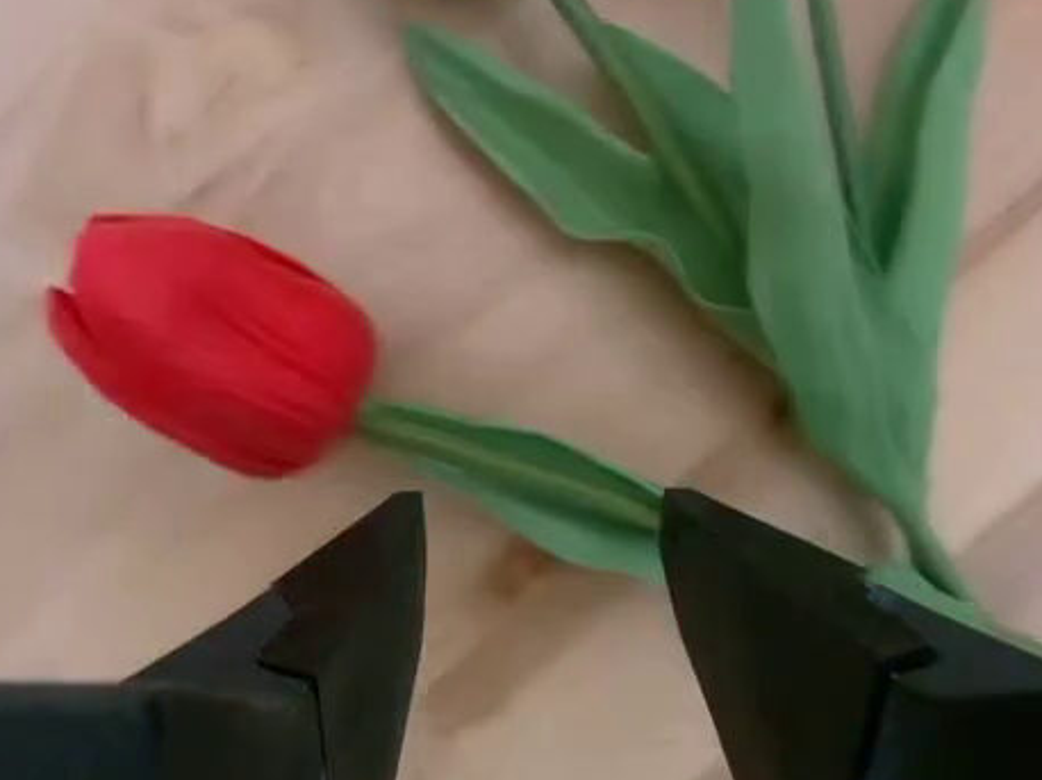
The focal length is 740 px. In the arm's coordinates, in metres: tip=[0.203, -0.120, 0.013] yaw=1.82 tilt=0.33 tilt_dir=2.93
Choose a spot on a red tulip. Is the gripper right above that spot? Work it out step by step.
Red tulip: at (212, 344)
Spot straight below the gripper: (506, 499)
Offset right in the image: about -0.048 m
Offset up in the image: about 0.028 m
Image right, in the arm's axes = (cos(yaw), sin(yaw)) = (cos(1.82), sin(1.82)) = (-0.247, 0.969)
Image up, in the arm's axes = (-sin(yaw), cos(yaw)) = (-0.969, -0.247)
Move = offset right * image right + offset up * image up = -0.048 * (-0.247, 0.969) + 0.028 * (-0.969, -0.247) = (-0.015, -0.053) m
Target = tip + move = (0.203, -0.120) + (-0.015, -0.053) = (0.188, -0.173) m
Length of the move = sqrt((-0.015)^2 + (-0.053)^2) = 0.055 m
Lined up (within 0.02 m)? 0.055 >= 0.02, so no
